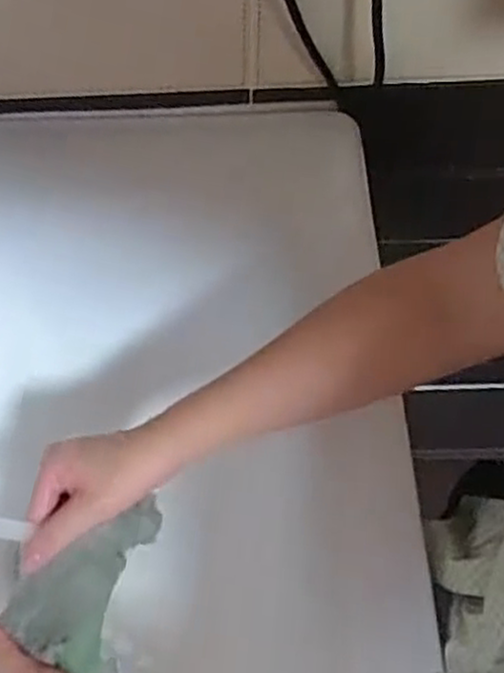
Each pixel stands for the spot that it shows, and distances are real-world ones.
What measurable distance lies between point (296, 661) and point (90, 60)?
49.2 centimetres

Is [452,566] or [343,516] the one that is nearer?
[452,566]

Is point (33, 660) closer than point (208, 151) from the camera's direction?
Yes

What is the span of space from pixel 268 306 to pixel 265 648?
0.992ft

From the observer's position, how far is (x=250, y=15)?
0.545 m

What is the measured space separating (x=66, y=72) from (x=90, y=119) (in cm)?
6.2

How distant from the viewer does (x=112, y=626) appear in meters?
0.601

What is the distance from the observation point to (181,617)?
1.996ft

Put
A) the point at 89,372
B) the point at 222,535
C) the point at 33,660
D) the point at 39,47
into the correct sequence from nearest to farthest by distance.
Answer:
the point at 33,660 < the point at 39,47 < the point at 222,535 < the point at 89,372

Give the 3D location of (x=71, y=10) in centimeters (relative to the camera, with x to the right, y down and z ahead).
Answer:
(-14.2, -25.4, 52.7)

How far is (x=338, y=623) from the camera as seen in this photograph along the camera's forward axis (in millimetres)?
605

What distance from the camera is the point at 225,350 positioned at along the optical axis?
768 millimetres

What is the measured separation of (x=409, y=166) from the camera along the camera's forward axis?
73.8cm

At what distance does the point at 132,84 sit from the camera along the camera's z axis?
2.009 ft

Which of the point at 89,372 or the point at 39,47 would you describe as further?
the point at 89,372

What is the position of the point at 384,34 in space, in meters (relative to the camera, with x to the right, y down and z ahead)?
(0.110, -0.248, 0.574)

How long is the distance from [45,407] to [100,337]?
0.085m

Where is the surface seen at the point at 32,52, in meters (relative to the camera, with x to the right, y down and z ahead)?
(-0.184, -0.236, 0.567)

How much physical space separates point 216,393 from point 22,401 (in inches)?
11.02

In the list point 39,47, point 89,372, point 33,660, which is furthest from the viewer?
point 89,372

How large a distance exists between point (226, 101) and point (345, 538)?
1.234 feet

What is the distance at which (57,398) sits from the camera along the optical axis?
2.331 feet

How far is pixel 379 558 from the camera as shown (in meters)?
0.611
